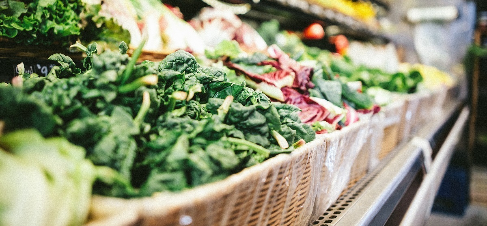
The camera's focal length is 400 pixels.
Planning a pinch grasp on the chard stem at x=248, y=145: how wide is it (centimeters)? 0.9 centimeters
